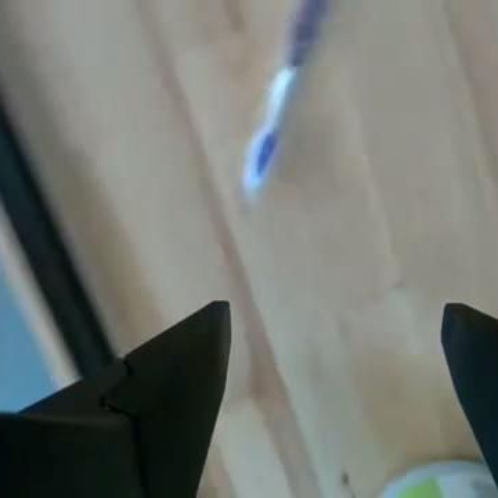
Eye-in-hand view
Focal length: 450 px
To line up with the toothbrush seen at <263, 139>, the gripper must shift left.
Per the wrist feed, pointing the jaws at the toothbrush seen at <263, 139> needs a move up.
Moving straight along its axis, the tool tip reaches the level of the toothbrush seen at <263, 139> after 16 centimetres.
